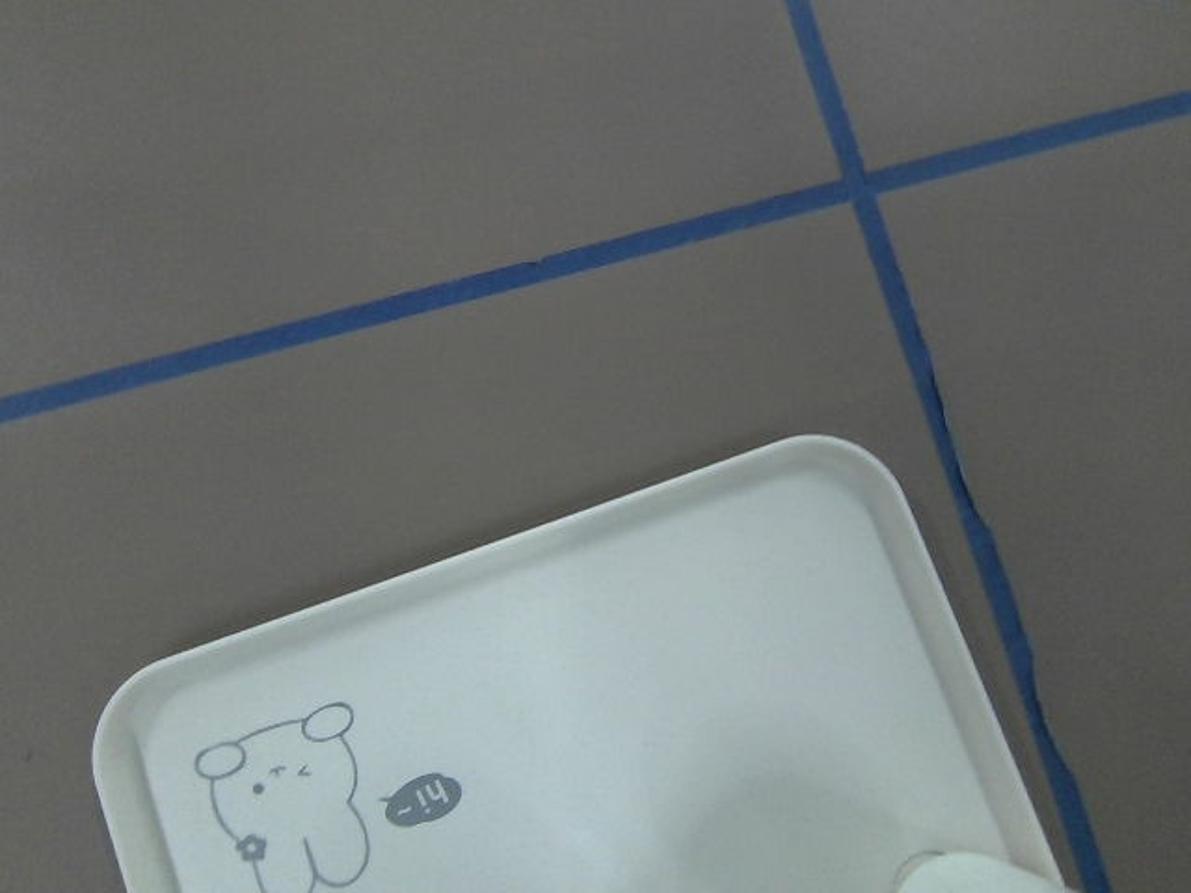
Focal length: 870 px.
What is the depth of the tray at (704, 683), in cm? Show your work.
True span: about 31.5 cm
Opposite edges: (103, 715), (968, 655)
Apparent span = sqrt((968 - 103)^2 + (715 - 655)^2) = 867 px
Distance = focal length * true span / apparent span = 870 * 31.5 / 867 = 31.6 cm
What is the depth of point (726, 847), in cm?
31.3
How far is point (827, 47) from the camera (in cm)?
35.6
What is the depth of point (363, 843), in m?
0.313
